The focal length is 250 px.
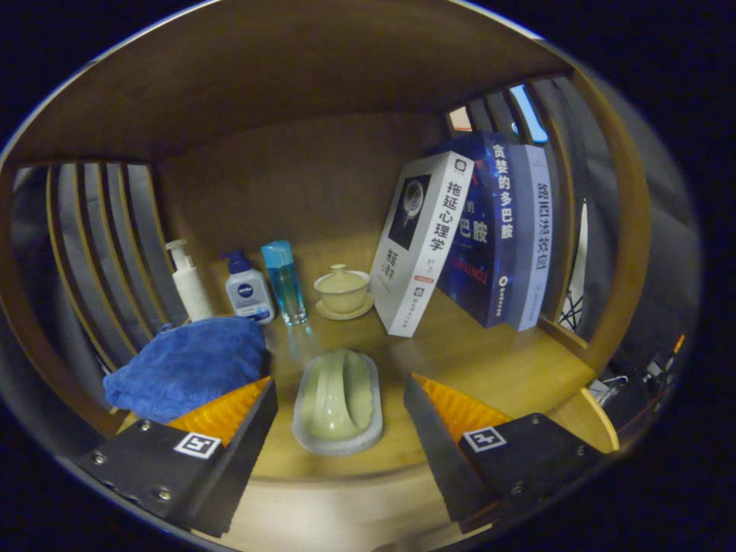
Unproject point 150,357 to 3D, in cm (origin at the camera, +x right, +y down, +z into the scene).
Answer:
(-22.5, 9.7, 17.5)

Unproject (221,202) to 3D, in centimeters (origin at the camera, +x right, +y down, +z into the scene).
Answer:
(-23.3, -14.0, 34.1)

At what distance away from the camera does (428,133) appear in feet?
1.199

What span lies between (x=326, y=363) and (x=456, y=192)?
0.229m

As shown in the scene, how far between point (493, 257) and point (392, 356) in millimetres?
169

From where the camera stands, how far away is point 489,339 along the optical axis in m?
0.266

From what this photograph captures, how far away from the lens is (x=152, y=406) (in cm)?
12.6

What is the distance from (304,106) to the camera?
280 millimetres

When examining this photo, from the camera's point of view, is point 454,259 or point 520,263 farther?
point 454,259

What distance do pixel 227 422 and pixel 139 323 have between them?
0.939 ft

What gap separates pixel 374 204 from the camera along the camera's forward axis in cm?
39.5

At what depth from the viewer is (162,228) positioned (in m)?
0.313

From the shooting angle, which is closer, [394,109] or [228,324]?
[228,324]

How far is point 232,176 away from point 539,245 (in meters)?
0.438

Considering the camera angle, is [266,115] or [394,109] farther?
[394,109]

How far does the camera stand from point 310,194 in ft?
1.212

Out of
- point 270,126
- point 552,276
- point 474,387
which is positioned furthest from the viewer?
point 270,126

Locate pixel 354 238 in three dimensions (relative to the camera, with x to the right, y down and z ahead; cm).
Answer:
(-2.1, -7.0, 40.7)

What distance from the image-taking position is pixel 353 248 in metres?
0.412

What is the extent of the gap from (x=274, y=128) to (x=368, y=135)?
0.152m

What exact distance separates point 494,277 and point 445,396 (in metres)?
0.198

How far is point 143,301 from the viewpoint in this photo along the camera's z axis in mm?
243

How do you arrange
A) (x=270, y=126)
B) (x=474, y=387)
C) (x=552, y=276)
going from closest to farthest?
(x=474, y=387)
(x=552, y=276)
(x=270, y=126)
